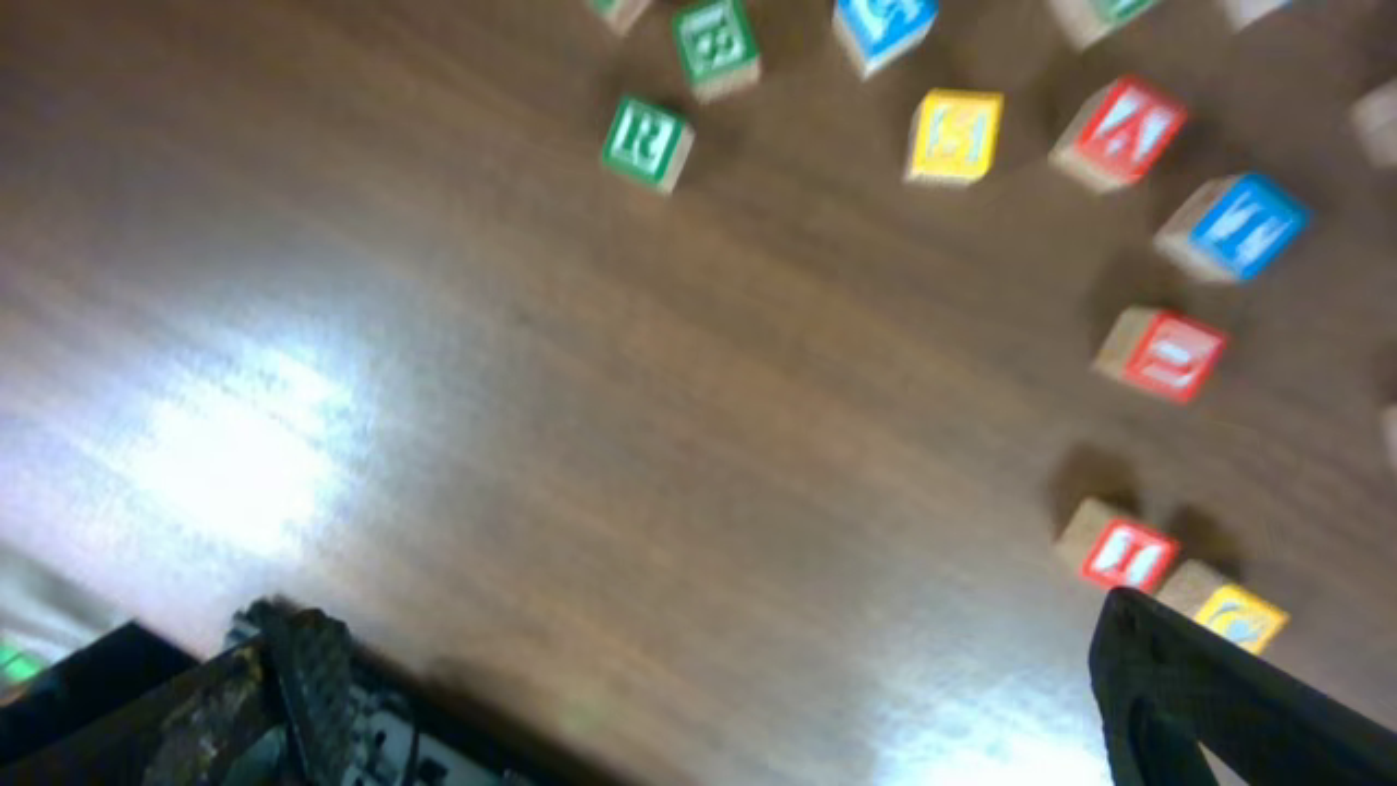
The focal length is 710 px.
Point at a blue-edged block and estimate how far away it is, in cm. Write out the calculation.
Position in the image: (1238, 221)
Edge pixels: (1197, 193), (1269, 265)
Span in pixels = √((1269 − 1197)² + (265 − 193)²) = 102 px
Real span ≈ 4.0 cm
Depth = focal length × real span / span in pixels = 710 × 4.0 / 102 = 27.8 cm
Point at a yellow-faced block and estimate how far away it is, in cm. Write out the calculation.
Position in the image: (1234, 614)
Edge pixels: (1209, 599), (1274, 635)
Span in pixels = √((1274 − 1209)² + (635 − 599)²) = 74 px
Real span ≈ 3.1 cm
Depth = focal length × real span / span in pixels = 710 × 3.1 / 74 = 29.7 cm
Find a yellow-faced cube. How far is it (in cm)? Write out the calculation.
Position in the image: (957, 116)
Edge pixels: (949, 182), (960, 91)
Span in pixels = √((960 − 949)² + (182 − 91)²) = 92 px
Real span ≈ 3.6 cm
Depth = focal length × real span / span in pixels = 710 × 3.6 / 92 = 27.8 cm
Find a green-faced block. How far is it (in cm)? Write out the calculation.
Position in the image: (651, 138)
Edge pixels: (612, 130), (683, 158)
Span in pixels = √((683 − 612)² + (158 − 130)²) = 76 px
Real span ≈ 3.3 cm
Depth = focal length × real span / span in pixels = 710 × 3.3 / 76 = 30.8 cm
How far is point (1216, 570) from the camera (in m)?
0.33
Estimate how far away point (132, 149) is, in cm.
38.3
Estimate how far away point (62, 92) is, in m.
0.38
